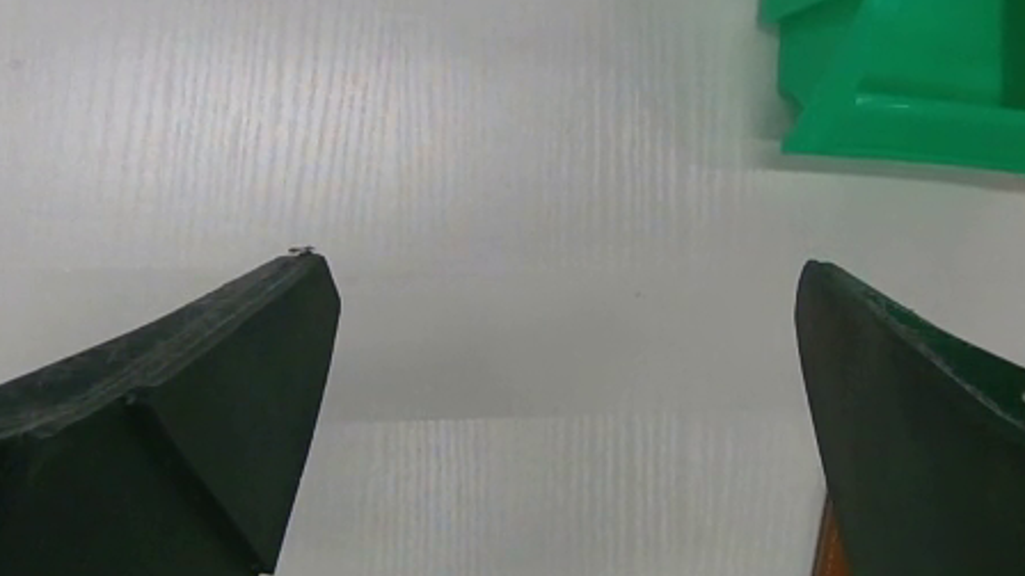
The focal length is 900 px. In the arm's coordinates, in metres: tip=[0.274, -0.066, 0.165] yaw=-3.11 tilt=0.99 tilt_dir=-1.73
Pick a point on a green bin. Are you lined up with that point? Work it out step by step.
Green bin: pixel (941, 49)
Where the gripper would land if lowered vertically: (450, 255)
Gap right in the picture ≈ 0.191 m
Gap up in the picture ≈ 0.081 m
Picture right, in the arm's axes = (cos(yaw), sin(yaw)) = (cos(-3.11), sin(-3.11)) = (-1.000, -0.032)
Picture up, in the arm's axes = (-sin(yaw), cos(yaw)) = (0.032, -1.000)
Move = gap right * picture right + gap up * picture up = 0.191 * (-1.000, -0.032) + 0.081 * (0.032, -1.000) = (-0.188, -0.087) m
New position = tip + move = (0.274, -0.066) + (-0.188, -0.087) = (0.086, -0.153) m
Distance to move = sqrt((-0.188)^2 + (-0.087)^2) = 0.207 m
Lined up (within 0.02 m)? 0.207 >= 0.02, so no
